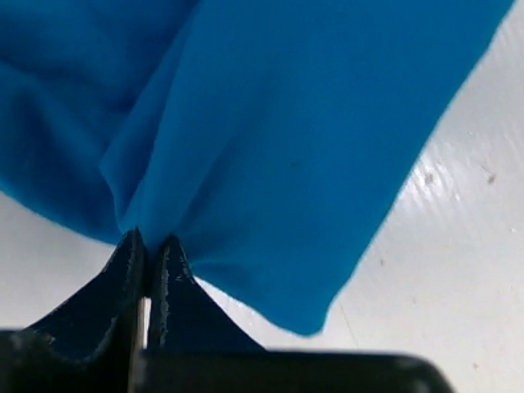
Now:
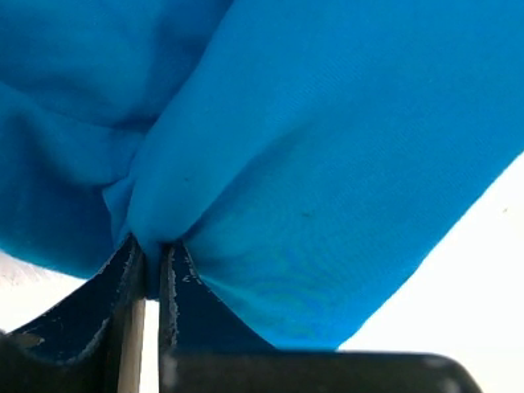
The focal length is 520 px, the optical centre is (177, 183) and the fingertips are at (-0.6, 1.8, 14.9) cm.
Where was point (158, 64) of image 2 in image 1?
[135, 51]
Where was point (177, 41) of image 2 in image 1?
[149, 32]
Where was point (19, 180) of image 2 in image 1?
[27, 143]
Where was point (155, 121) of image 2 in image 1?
[135, 102]
